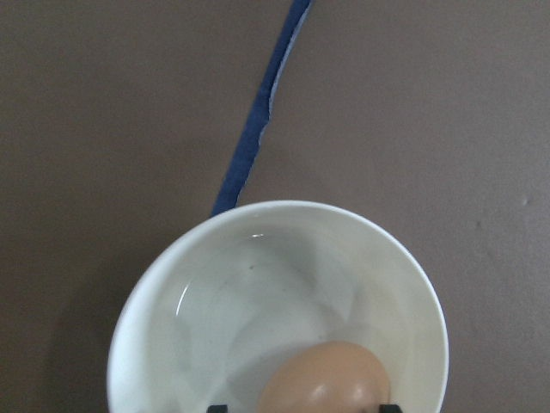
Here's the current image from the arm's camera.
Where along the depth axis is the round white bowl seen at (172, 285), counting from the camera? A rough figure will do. Approx. 17cm.
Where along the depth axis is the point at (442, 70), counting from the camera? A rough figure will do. Approx. 19cm.
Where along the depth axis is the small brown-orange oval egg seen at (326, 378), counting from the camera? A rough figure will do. Approx. 17cm.
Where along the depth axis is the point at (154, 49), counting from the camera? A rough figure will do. Approx. 18cm.
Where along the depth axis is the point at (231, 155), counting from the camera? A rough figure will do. Approx. 18cm.
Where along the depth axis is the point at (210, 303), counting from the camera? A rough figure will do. Approx. 18cm.
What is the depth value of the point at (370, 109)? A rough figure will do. Approx. 19cm.
